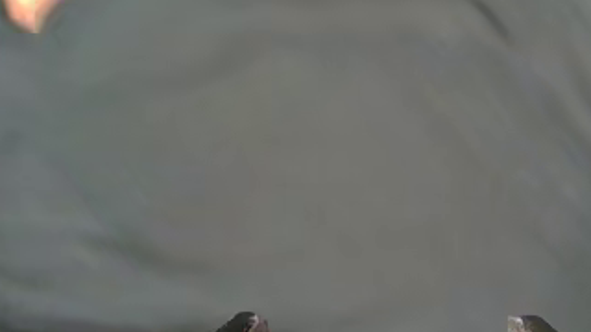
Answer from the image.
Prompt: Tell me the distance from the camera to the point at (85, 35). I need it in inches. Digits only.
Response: 16.1

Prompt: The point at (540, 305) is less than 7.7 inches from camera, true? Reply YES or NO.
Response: NO

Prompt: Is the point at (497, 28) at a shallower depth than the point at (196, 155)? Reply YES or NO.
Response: YES

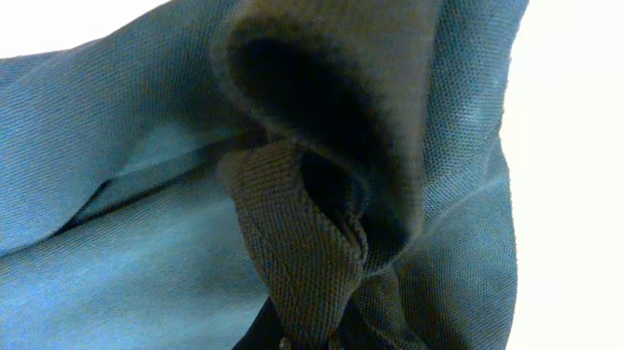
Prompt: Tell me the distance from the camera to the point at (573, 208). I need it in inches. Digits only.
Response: 5.4

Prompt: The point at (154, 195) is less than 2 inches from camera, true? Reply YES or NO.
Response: NO

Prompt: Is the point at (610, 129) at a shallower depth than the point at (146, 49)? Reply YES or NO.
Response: NO

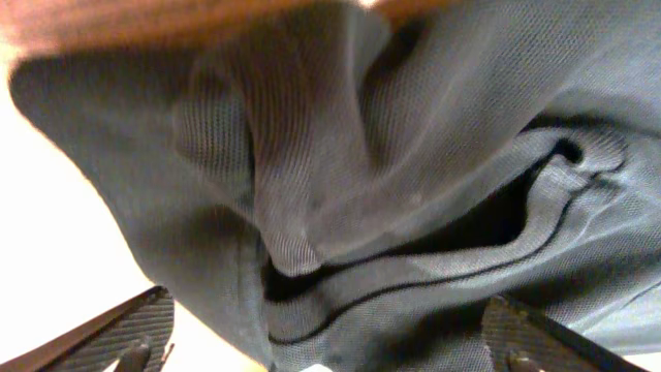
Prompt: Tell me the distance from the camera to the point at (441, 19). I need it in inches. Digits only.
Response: 3.0

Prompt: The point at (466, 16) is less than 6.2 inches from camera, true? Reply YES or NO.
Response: YES

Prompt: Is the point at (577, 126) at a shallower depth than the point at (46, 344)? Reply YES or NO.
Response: NO

